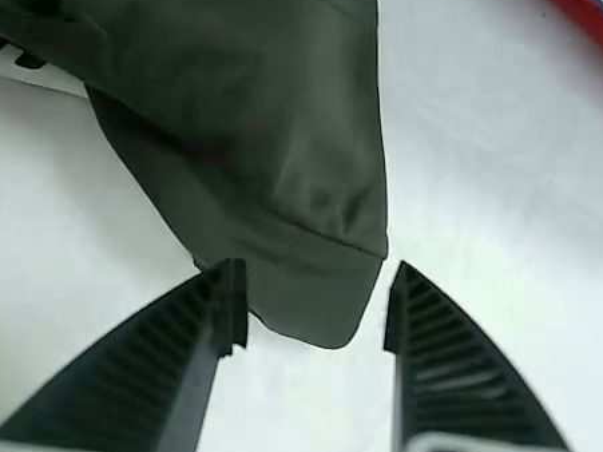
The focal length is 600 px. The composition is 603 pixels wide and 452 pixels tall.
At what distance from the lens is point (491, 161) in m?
0.23

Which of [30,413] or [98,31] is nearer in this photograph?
[30,413]

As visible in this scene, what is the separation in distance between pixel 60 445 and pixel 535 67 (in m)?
0.22

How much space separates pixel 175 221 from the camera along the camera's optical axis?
19.4 centimetres

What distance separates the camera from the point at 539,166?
23.9 centimetres

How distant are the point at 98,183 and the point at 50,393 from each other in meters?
0.12

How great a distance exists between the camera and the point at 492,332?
23.7cm

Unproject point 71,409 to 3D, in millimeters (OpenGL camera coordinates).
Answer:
(-33, -27, -88)

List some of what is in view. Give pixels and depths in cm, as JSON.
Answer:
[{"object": "dark shirt", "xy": [226, 74], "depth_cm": 18.2}]

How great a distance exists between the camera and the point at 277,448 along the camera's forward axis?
220 millimetres

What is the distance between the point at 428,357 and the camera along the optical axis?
0.10 m

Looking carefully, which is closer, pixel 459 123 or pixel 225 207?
pixel 225 207

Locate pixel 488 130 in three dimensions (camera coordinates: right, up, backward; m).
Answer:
(0.072, 0.037, -0.233)

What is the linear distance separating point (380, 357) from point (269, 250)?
6.6 centimetres

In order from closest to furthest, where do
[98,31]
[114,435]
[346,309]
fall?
[114,435] → [98,31] → [346,309]

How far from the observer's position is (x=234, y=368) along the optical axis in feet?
0.70

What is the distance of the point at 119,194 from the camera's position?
203 millimetres

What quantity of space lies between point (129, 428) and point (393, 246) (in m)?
0.15
